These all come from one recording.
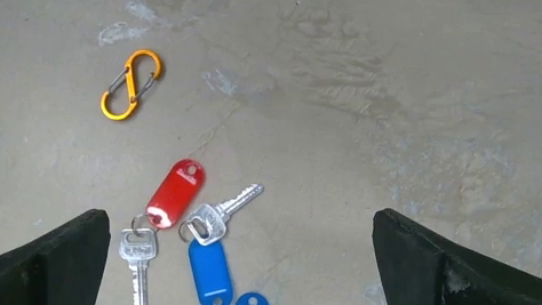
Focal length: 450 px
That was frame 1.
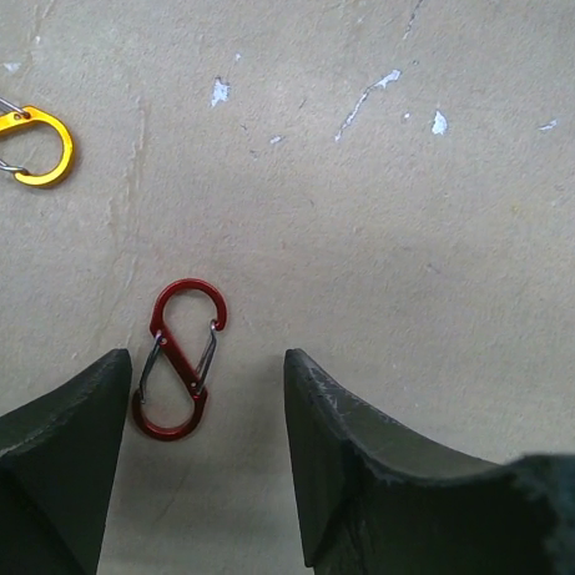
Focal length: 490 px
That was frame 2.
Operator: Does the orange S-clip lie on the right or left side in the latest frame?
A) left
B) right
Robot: A
